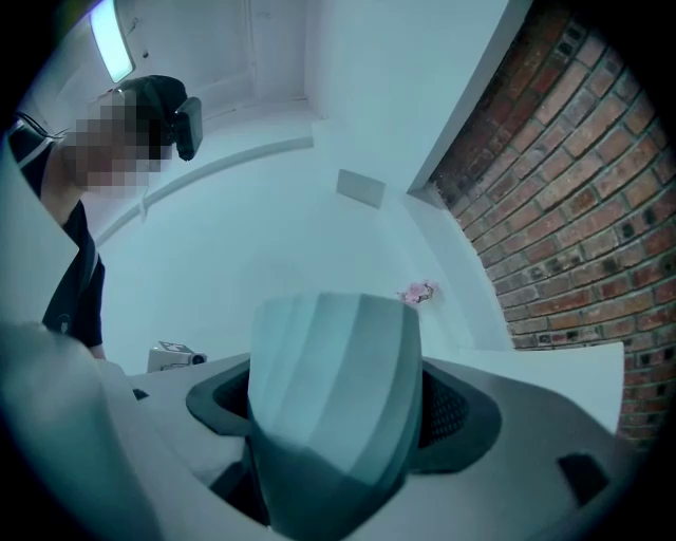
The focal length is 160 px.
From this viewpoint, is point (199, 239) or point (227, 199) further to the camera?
point (227, 199)

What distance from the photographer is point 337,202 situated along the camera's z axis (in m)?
0.719

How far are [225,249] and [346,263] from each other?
507 mm

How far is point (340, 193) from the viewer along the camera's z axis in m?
0.734

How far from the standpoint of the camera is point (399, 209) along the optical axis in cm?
59.7

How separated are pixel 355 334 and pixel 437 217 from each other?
2.241ft

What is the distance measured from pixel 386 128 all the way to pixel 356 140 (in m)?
0.274

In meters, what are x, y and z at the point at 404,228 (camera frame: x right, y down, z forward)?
(0.264, -0.174, 0.612)

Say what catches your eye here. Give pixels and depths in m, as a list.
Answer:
- cup (333, 403): 0.053 m

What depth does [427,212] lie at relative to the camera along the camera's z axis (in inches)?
22.37

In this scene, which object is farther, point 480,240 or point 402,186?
point 402,186

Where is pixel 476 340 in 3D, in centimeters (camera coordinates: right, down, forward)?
(46.7, 23.5, 41.7)

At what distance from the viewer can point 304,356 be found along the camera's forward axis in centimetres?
6.1

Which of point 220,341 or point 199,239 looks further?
point 199,239

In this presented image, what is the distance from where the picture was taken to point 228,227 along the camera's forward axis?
615mm

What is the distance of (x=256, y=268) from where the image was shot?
0.570 m

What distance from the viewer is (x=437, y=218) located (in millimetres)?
563

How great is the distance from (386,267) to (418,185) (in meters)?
0.368
